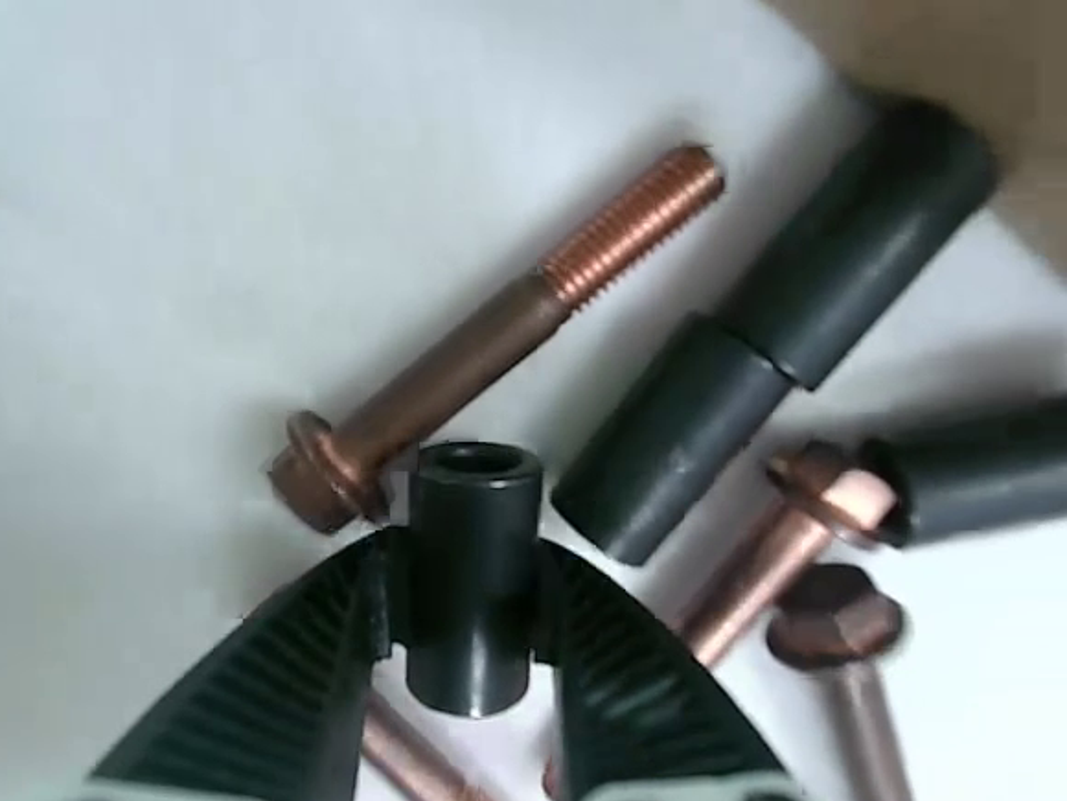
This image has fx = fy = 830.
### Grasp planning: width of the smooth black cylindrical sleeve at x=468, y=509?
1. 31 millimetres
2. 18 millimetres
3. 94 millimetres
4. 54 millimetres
2

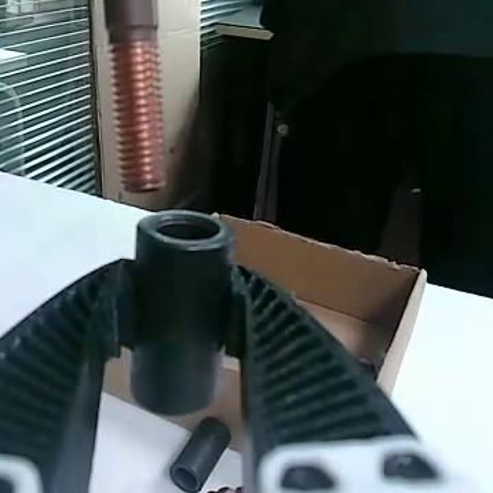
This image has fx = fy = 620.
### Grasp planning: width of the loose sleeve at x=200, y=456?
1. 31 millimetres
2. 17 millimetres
2

